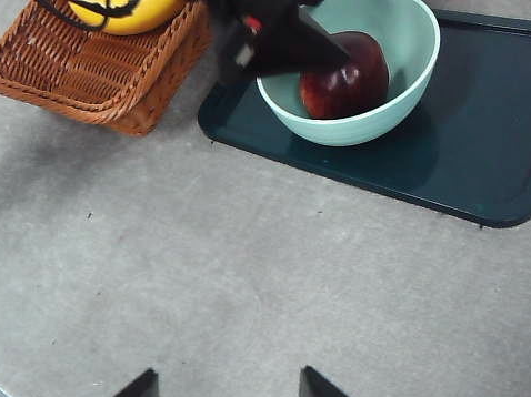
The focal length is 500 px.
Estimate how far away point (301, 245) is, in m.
0.353
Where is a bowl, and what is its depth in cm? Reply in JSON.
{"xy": [396, 57], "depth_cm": 36.1}
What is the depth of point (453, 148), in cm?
34.1
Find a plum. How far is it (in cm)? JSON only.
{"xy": [351, 72], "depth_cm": 32.6}
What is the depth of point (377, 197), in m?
0.349
